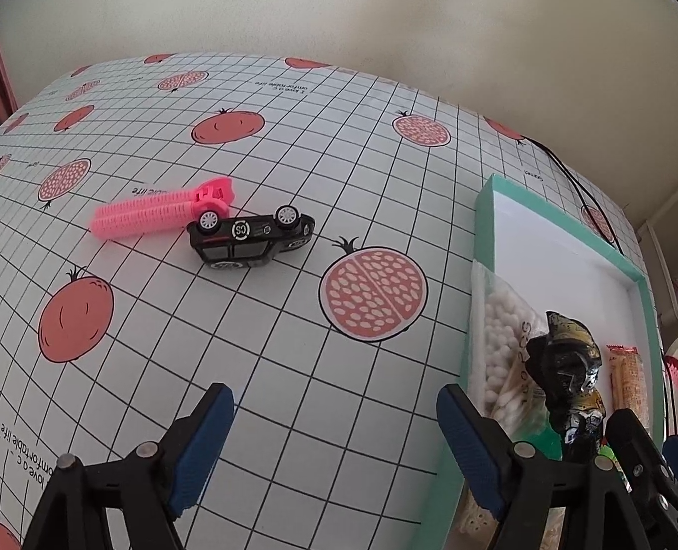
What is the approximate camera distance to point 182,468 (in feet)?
0.189

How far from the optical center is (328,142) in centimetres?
26.1

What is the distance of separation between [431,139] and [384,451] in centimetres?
29.2

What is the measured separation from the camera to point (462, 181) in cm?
26.3

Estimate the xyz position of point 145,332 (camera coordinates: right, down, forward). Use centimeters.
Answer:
(-11.2, 3.1, 15.1)

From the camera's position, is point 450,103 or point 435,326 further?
point 450,103

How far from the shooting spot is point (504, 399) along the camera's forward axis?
0.107 metres

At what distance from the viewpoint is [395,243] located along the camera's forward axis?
20.9 cm

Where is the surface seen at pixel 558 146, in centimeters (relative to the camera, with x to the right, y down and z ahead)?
(35.7, -22.2, 38.0)

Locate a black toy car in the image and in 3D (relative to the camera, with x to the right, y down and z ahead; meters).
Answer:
[249, 240], at (-0.048, -0.019, 0.161)

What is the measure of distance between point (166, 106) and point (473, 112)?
393 mm

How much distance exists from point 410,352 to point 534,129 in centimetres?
44.7

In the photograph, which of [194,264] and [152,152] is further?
[152,152]

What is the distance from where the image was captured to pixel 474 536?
0.096 meters

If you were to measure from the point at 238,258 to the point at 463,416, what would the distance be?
0.135 metres

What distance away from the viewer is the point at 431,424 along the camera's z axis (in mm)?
148

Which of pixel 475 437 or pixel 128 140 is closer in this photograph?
pixel 475 437

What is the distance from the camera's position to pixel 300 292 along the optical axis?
17.9cm

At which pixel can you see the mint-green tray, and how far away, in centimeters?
(482,232), 20.9 centimeters

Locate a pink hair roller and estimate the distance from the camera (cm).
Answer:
(153, 212), 17.0 cm

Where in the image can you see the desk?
(284, 362)
